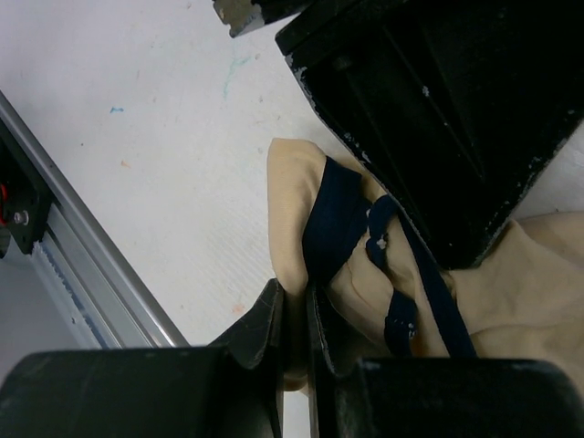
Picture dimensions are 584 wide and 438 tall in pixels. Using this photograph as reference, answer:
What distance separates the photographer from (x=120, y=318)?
0.247 m

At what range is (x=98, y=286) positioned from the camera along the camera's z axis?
0.261 metres

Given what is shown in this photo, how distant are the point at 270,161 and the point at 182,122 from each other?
0.294ft

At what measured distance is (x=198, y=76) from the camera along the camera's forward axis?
19.0cm

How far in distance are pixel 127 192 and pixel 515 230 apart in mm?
222

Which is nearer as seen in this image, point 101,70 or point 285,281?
point 285,281

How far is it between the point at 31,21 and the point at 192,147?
237 mm

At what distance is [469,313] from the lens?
0.112 metres

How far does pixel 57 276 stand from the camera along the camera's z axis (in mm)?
291

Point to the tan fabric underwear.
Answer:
(286,201)

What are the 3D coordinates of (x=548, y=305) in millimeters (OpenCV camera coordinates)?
(71, 23, 101)

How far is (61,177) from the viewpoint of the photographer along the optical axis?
0.290 m

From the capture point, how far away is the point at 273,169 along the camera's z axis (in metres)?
0.135

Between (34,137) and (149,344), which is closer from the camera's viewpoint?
(149,344)

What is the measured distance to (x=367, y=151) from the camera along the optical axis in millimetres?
91

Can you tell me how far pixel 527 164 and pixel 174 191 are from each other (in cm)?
17.8

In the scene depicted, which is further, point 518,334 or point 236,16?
point 518,334

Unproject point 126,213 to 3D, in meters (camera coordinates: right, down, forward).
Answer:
(-0.115, -0.008, 0.238)
